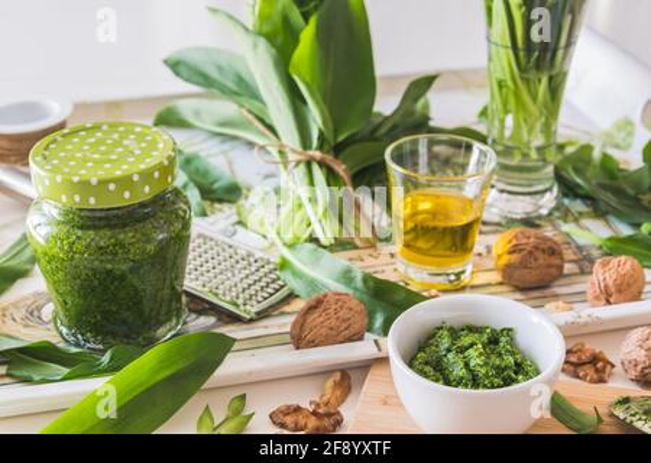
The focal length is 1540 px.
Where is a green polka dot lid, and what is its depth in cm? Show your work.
Location: (103, 164)
Endpoints: (31, 170), (175, 159)
Apparent size = sqrt((175 - 31)**2 + (170 - 159)**2) = 144 px
Physical size ~ 7.4 cm
Distance = focal length * physical size / apparent size = 1540 * 7.4 / 144 = 79.1 cm
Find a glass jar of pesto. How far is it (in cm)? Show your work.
Location: (109, 232)
Endpoints: (97, 125), (123, 342)
Apparent size = sqrt((123 - 97)**2 + (342 - 125)**2) = 219 px
Physical size ~ 11.3 cm
Distance = focal length * physical size / apparent size = 1540 * 11.3 / 219 = 79.5 cm
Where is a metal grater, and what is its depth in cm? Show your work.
Location: (233, 277)
Endpoints: (190, 252), (279, 301)
Apparent size = sqrt((279 - 190)**2 + (301 - 252)**2) = 102 px
Physical size ~ 5.8 cm
Distance = focal length * physical size / apparent size = 1540 * 5.8 / 102 = 87.6 cm
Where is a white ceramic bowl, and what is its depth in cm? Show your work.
Location: (467, 401)
Endpoints: (391, 366), (560, 368)
Apparent size = sqrt((560 - 391)**2 + (368 - 366)**2) = 169 px
Physical size ~ 8.2 cm
Distance = focal length * physical size / apparent size = 1540 * 8.2 / 169 = 74.7 cm
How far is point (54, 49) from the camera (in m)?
1.132
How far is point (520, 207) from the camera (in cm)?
96.3
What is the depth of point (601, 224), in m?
0.950
